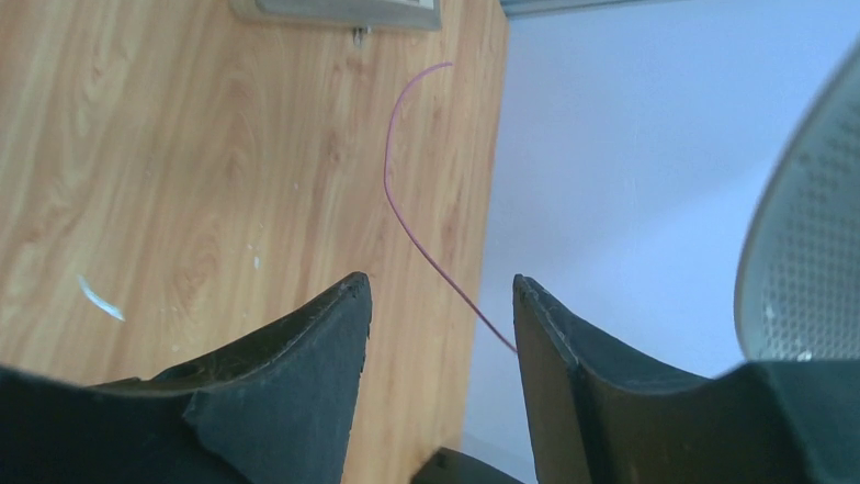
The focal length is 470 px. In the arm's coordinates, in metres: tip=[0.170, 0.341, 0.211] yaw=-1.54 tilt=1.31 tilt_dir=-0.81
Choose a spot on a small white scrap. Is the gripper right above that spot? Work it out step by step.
Small white scrap: at (111, 310)
Where the gripper would land: (41, 243)
Error right in the picture ≈ 0.025 m
Error up in the picture ≈ -0.042 m
Picture right, in the arm's axes = (cos(yaw), sin(yaw)) = (cos(-1.54), sin(-1.54)) = (0.031, -1.000)
Picture up, in the arm's axes = (-sin(yaw), cos(yaw)) = (1.000, 0.031)
Move = error right · picture right + error up · picture up = 0.025 · (0.031, -1.000) + (-0.042) · (1.000, 0.031) = (-0.041, -0.026) m
Target = tip + move = (0.170, 0.341) + (-0.041, -0.026) = (0.129, 0.315) m
Length of the move = √((-0.041)² + (-0.026)²) = 0.049 m
Lined up (within 0.02 m)? 0.049 ≥ 0.02, so no
